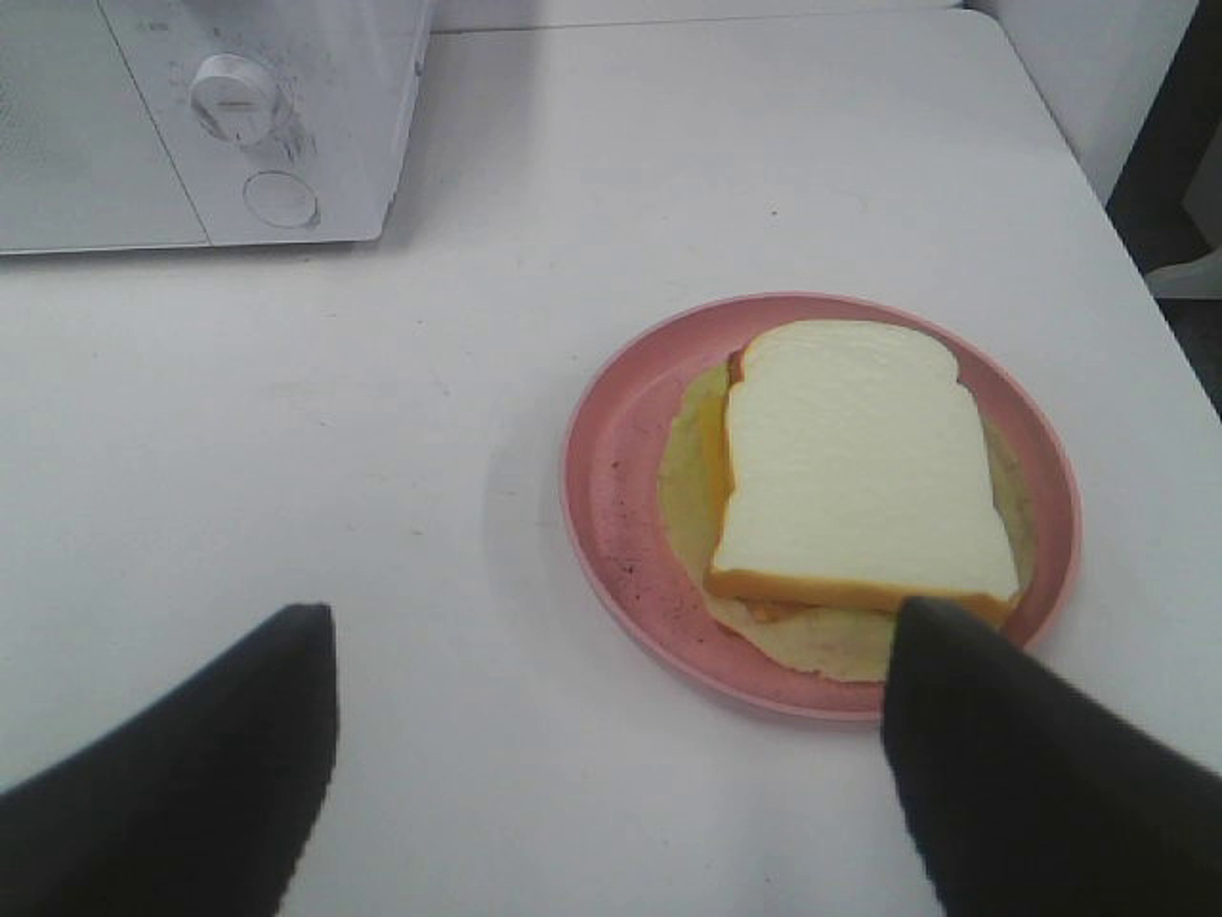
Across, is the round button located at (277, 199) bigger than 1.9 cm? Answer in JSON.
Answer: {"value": true}
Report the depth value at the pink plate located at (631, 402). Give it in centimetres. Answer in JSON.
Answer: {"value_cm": 44.3}
